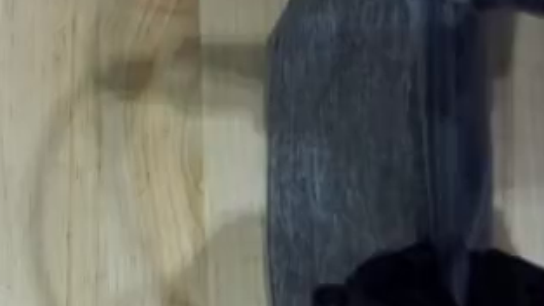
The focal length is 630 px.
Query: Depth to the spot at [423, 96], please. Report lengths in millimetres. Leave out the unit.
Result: 189
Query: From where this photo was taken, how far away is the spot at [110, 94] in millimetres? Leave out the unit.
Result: 289
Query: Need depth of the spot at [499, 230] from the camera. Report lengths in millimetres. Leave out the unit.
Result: 272
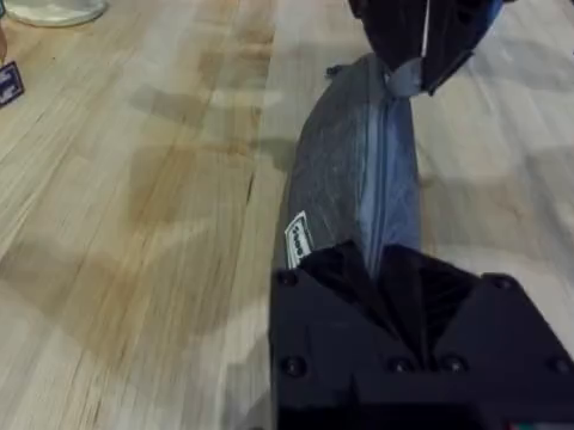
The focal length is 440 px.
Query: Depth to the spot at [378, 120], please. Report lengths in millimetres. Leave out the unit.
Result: 227
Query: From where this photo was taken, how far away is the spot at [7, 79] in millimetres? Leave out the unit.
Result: 325
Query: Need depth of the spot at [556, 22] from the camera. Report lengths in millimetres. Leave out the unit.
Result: 640
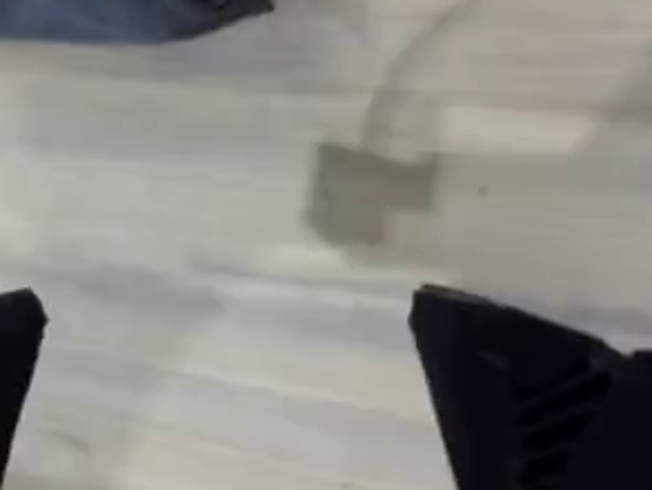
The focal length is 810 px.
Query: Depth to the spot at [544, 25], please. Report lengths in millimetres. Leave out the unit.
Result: 335
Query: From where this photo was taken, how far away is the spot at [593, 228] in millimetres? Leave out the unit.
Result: 352
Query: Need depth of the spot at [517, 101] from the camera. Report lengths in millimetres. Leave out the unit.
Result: 346
